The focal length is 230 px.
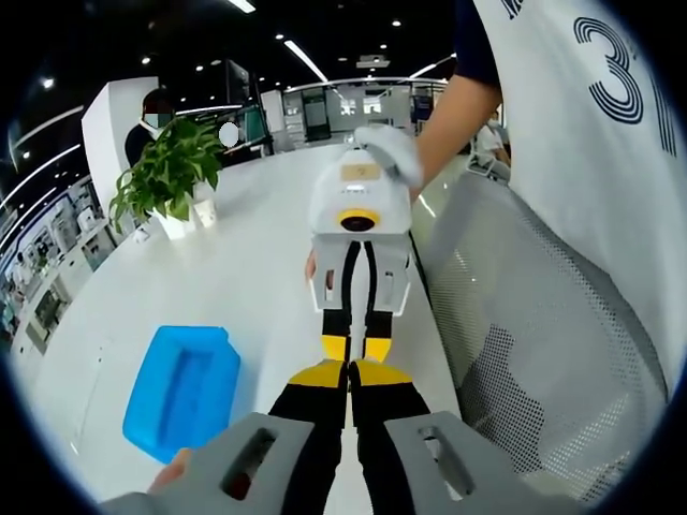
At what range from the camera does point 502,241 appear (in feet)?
0.696

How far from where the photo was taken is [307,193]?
68.2 cm

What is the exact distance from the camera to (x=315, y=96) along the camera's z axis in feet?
14.967

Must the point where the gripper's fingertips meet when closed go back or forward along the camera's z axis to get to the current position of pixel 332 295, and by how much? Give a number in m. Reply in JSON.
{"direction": "forward", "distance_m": 0.072}

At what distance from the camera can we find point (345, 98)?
15.244 ft

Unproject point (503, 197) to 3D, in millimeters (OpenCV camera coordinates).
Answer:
(180, -71, 209)

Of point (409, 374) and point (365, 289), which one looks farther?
point (365, 289)

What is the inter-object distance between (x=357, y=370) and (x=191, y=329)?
225 mm

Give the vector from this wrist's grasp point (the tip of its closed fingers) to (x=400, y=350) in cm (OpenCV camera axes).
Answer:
(5.6, 4.3, 11.8)

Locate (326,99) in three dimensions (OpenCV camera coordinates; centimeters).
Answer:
(-51.1, -401.2, 463.3)

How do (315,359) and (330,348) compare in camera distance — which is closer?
(330,348)

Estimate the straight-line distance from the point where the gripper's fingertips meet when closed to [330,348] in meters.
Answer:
0.065

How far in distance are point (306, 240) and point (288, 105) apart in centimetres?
586.5

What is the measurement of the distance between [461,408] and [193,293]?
1.482 feet

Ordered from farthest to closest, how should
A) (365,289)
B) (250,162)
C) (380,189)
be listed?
(250,162) → (365,289) → (380,189)

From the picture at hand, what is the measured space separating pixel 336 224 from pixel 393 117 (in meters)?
6.127

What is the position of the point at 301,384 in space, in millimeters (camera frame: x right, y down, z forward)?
(-19, 51, 81)

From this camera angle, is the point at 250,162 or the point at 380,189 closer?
the point at 380,189

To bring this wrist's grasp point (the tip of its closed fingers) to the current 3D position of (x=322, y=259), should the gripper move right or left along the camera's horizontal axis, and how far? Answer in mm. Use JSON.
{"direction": "left", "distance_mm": 25}

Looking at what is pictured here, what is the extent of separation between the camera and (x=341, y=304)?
0.185 m

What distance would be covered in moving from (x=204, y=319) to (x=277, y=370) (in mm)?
162

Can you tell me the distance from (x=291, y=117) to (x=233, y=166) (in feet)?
14.545

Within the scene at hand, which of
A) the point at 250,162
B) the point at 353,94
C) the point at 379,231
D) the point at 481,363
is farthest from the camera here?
the point at 353,94

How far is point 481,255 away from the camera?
0.243 meters

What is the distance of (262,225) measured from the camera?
1.730 ft

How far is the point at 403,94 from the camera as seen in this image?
4590 millimetres

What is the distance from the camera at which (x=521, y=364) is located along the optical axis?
0.498 feet
